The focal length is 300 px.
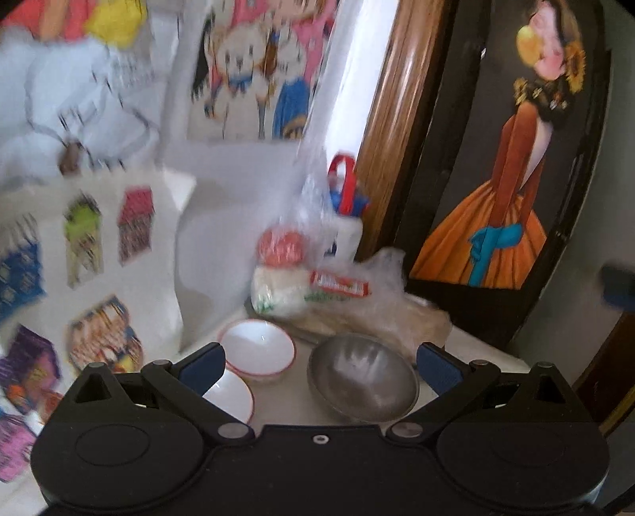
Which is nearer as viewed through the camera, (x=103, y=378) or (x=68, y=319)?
(x=103, y=378)

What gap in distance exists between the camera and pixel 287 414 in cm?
29.4

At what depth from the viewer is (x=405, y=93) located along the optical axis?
417 mm

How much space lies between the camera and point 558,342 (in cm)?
105.3

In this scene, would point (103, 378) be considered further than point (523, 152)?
No

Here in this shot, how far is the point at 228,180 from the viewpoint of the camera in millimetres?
306

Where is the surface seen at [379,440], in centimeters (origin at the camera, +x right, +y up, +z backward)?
(1.3, -3.6, -5.6)

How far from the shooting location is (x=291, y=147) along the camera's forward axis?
1.330 feet

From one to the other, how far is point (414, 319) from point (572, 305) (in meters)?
1.243

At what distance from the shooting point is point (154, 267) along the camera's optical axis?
9.79 inches

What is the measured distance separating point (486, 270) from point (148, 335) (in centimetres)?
100.5

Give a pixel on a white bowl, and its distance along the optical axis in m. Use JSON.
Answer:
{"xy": [258, 353], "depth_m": 0.340}

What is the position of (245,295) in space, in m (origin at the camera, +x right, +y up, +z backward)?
(-0.112, -0.033, -0.434)

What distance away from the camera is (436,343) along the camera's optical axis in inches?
15.68

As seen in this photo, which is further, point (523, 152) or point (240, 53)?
point (523, 152)

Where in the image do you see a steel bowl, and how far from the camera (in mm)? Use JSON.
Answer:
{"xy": [363, 383], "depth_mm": 330}

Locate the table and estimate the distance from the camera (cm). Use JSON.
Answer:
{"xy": [293, 390], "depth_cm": 32.5}

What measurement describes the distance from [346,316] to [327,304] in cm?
3.1

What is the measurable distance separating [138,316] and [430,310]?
1.281 feet

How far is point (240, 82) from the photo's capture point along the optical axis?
24.5 cm
